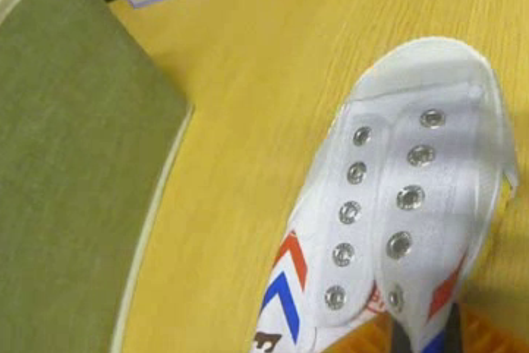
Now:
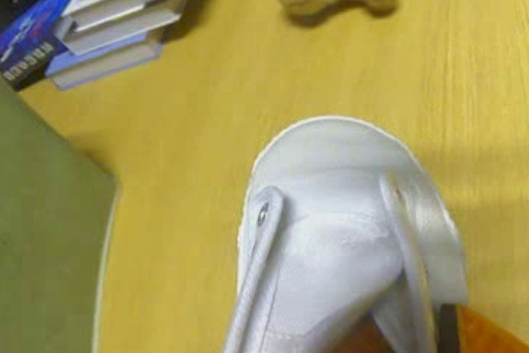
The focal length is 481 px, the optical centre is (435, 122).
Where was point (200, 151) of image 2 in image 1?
[292, 70]
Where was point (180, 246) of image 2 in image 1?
[254, 177]
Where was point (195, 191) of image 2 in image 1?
[282, 113]
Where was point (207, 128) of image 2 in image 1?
[304, 46]
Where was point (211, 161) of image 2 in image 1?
[306, 81]
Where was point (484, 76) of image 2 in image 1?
out of view
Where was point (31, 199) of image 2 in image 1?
[73, 99]
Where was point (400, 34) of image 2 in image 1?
out of view
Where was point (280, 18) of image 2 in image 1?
out of view
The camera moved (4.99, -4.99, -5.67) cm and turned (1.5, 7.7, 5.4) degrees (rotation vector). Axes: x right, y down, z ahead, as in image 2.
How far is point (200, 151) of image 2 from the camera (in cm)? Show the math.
In image 1: (292, 70)
Lens distortion: too large to triangulate
Estimated depth ~ 37.0 cm
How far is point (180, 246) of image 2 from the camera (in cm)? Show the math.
In image 1: (254, 177)
Lens distortion: too large to triangulate
Estimated depth ~ 31.6 cm
